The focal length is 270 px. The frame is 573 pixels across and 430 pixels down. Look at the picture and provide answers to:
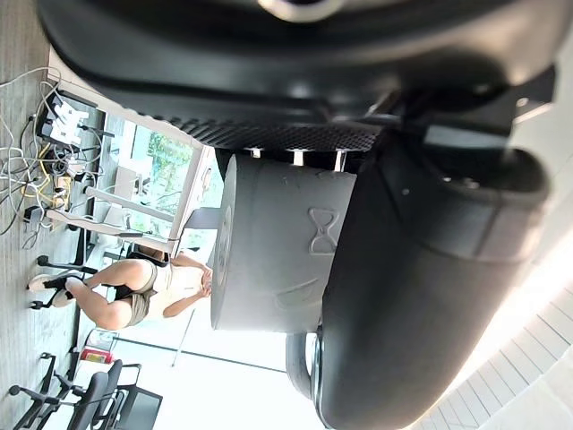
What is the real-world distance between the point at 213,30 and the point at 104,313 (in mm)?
1934

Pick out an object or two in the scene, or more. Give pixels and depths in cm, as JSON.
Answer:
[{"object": "cup", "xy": [268, 242], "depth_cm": 8.3}]

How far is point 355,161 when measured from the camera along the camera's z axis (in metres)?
0.101

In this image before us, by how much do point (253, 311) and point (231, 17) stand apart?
7.5 cm

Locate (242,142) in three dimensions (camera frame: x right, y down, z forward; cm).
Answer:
(-1.7, -2.6, 8.0)

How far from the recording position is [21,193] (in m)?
1.216

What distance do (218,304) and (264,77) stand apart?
72 millimetres

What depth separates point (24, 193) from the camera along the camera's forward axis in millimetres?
1227

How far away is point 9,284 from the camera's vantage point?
1.341 meters

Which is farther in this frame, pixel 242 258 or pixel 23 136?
pixel 23 136

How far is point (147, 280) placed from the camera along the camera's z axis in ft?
5.642

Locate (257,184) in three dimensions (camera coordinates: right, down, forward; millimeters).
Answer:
(-13, -14, 86)

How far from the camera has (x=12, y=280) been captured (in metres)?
1.363

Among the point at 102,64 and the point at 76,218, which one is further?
the point at 76,218

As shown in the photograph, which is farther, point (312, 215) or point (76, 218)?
point (76, 218)

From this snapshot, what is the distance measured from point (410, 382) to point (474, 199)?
0.044m

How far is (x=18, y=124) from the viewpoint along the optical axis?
1.067m

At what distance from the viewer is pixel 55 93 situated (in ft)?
3.954
